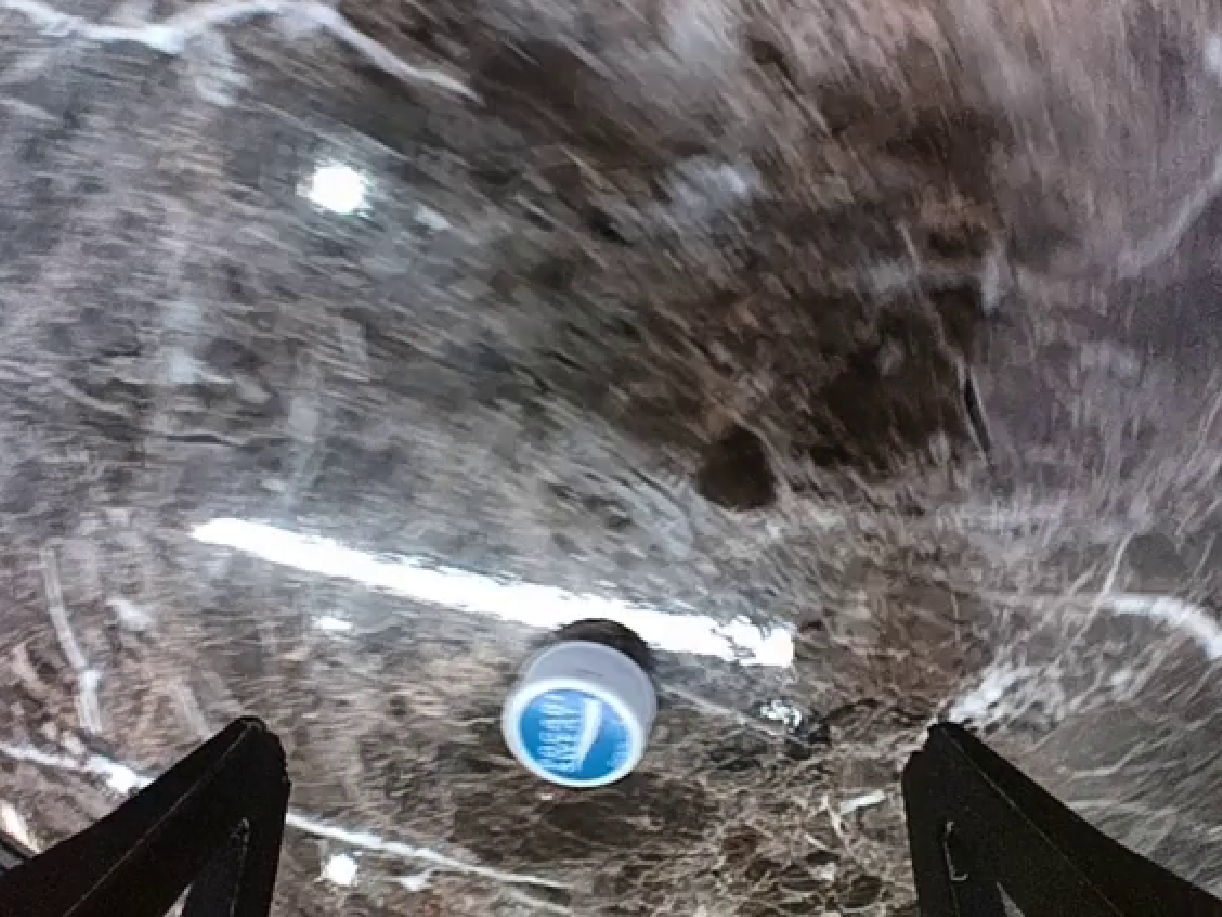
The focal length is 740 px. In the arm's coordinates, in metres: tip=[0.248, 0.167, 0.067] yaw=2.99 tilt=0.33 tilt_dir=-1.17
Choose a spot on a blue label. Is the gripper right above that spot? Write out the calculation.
Blue label: at (577, 738)
Where the gripper would land: (650, 601)
Error right in the picture ≈ -0.013 m
Error up in the picture ≈ -0.026 m
Picture right, in the arm's axes = (cos(yaw), sin(yaw)) = (cos(2.99), sin(2.99)) = (-0.989, 0.151)
Picture up, in the arm's axes = (-sin(yaw), cos(yaw)) = (-0.151, -0.989)
Move = error right × picture right + error up × picture up = -0.013 × (-0.989, 0.151) + (-0.026) × (-0.151, -0.989) = (0.017, 0.024) m
Goal = tip + move = (0.248, 0.167) + (0.017, 0.024) = (0.265, 0.191) m
Length of the move = √(0.017² + 0.024²) = 0.029 m
Lined up (within 0.02 m)? 0.029 ≥ 0.02, so no
